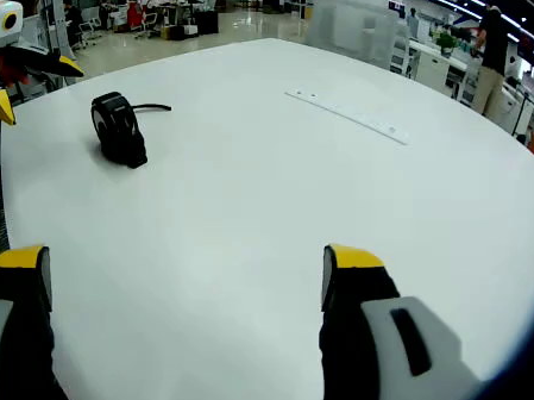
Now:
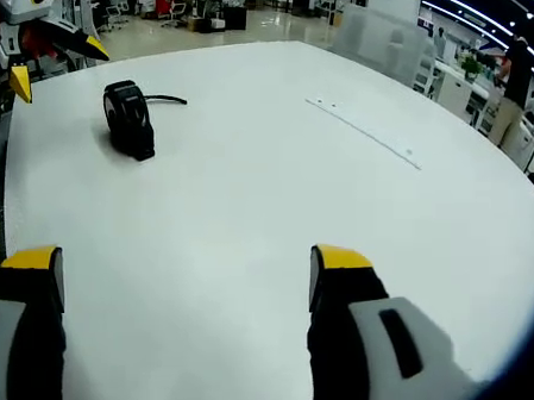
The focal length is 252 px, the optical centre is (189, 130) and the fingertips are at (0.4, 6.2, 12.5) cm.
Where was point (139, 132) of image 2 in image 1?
[130, 141]
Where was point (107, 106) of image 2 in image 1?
[96, 118]
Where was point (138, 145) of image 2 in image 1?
[130, 153]
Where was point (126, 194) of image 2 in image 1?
[120, 203]
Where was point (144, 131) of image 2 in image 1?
[135, 139]
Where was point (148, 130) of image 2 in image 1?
[138, 138]
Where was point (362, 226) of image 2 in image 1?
[357, 211]
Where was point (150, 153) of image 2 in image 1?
[143, 160]
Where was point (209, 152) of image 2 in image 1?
[199, 153]
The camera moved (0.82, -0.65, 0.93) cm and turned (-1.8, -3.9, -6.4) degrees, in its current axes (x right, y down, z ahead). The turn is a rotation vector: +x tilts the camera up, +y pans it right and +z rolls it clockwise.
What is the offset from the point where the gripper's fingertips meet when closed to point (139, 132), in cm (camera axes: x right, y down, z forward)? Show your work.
Match in image 1: (130, 141)
Lens distortion: small
With the camera's turn undone = (130, 141) rotated by (1.8, 3.9, 6.4) degrees = (147, 127)
Disparity in x = 147 - 139 = 8 px, too small to triangulate
Depth ≈ 32.4 cm
Right of the camera = (x - centre x) * depth / focal length = (139 - 189) * 32.4 / 252 = -6.4 cm
Down from the camera = (y - centre y) * depth / focal length = (132 - 130) * 32.4 / 252 = 0.3 cm
Offset = (right, down, depth) - fingertips = (-6.4, 0.3, 32.4) - (0.4, 6.2, 12.5) = (-6.8, -5.9, 19.9) cm
Would closing now pinch that exact spot? no
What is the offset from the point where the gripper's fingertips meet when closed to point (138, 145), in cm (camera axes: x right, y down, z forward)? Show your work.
Match in image 1: (130, 153)
Lens distortion: small
With the camera's turn undone = (130, 153) rotated by (1.8, 3.9, 6.4) degrees = (146, 139)
Disparity in x = 146 - 138 = 8 px, too small to triangulate
Depth ≈ 32.6 cm
Right of the camera = (x - centre x) * depth / focal length = (138 - 189) * 32.6 / 252 = -6.6 cm
Down from the camera = (y - centre y) * depth / focal length = (145 - 130) * 32.6 / 252 = 1.9 cm
Offset = (right, down, depth) - fingertips = (-6.6, 1.9, 32.6) - (0.4, 6.2, 12.5) = (-7.0, -4.3, 20.1) cm
Would closing now pinch that exact spot? no
